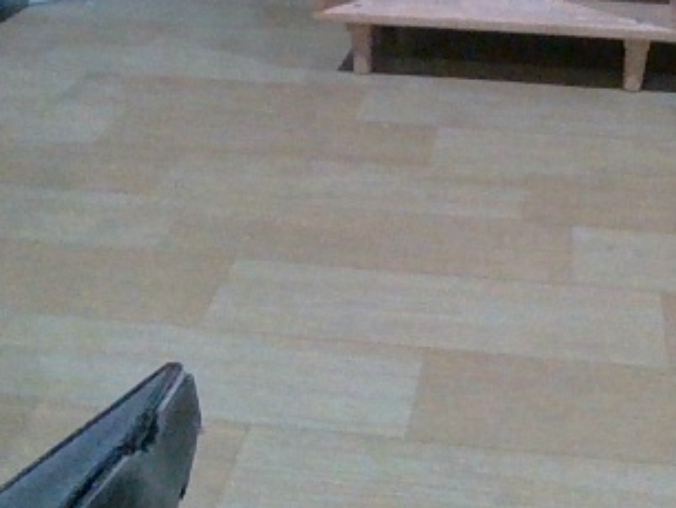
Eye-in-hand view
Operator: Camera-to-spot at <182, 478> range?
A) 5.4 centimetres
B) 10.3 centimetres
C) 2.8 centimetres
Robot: B
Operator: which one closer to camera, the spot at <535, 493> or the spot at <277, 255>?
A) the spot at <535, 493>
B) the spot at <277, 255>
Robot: A
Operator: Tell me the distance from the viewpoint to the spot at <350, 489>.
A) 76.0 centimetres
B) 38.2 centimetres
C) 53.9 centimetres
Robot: A
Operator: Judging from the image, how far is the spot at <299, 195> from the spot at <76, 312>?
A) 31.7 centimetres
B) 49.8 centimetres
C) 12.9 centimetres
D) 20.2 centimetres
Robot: A
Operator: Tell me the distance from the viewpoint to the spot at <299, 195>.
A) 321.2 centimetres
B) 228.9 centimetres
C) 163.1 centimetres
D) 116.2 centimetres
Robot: D
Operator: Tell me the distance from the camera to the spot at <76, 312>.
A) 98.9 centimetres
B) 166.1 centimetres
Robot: A
